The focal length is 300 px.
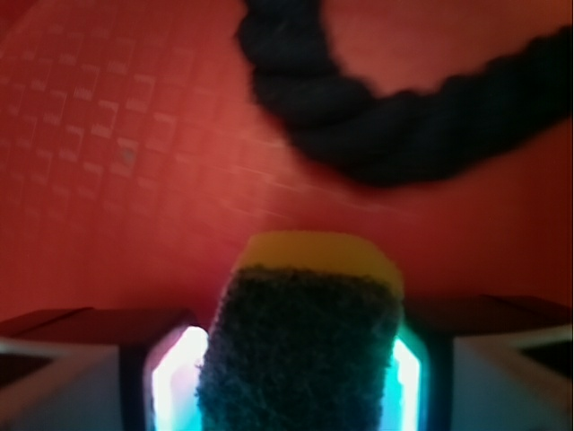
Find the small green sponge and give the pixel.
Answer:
(306,346)

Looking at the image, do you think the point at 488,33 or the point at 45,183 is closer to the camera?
the point at 488,33

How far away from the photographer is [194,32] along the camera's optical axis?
3.33 inches

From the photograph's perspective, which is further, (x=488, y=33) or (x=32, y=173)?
(x=32, y=173)

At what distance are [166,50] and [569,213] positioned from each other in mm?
125

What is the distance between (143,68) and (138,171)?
31 millimetres

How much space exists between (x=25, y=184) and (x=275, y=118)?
8.9 centimetres

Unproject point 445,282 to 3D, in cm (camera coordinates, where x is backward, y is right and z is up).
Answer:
(-8.0, 4.8, -1.7)

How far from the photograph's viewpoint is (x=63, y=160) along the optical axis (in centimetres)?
9.3

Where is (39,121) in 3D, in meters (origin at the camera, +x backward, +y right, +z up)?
(-0.093, -0.079, 0.033)

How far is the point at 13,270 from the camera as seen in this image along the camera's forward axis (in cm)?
10.0

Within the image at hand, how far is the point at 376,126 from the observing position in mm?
76

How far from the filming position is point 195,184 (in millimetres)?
88

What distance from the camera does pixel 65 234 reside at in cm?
9.5

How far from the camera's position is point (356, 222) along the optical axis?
0.269 ft

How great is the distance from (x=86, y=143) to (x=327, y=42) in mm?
80

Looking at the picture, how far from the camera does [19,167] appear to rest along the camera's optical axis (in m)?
0.096
